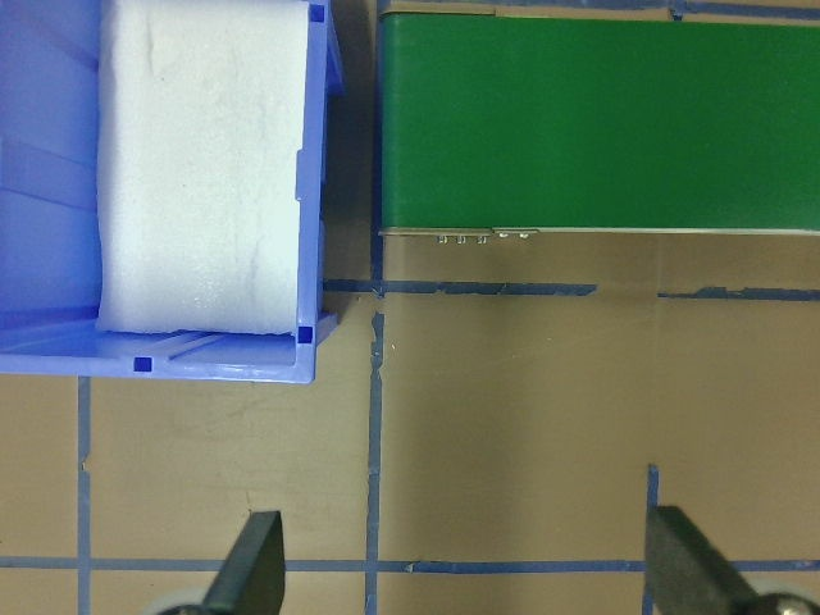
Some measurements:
Prompt: The gripper needs to line up with the blue plastic bin at x=49, y=37; what side-to-side move does that take?
a. 25 cm to the left
b. 25 cm to the right
Response: a

Prompt: remaining TCP advance to the blue plastic bin at x=49, y=37?
a. 17 cm
b. 25 cm
Response: b

